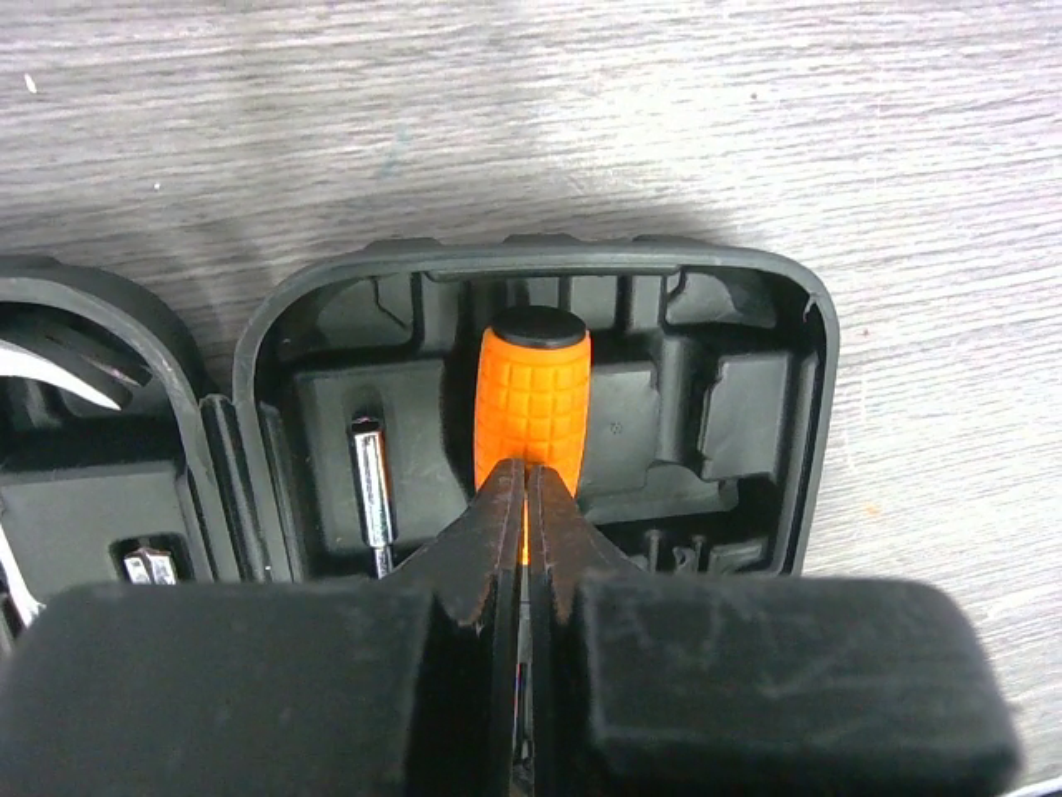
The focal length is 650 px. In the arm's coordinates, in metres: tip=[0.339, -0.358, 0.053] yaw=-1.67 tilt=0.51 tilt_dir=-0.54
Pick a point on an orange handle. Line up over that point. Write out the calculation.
Orange handle: at (533, 389)
Going straight down, the gripper lands at: (490, 403)
Error right in the picture ≈ 0.002 m
Error up in the picture ≈ 0.022 m
Picture right, in the arm's axes = (cos(yaw), sin(yaw)) = (cos(-1.67), sin(-1.67)) = (-0.099, -0.995)
Picture up, in the arm's axes = (-sin(yaw), cos(yaw)) = (0.995, -0.099)
Move = error right × picture right + error up × picture up = 0.002 × (-0.099, -0.995) + 0.022 × (0.995, -0.099) = (0.022, -0.004) m
Target = tip + move = (0.339, -0.358) + (0.022, -0.004) = (0.361, -0.362) m
Length of the move = √(0.022² + (-0.004)²) = 0.022 m
Lined up to begin with (within 0.02 m)? 0.022 ≥ 0.02, so no
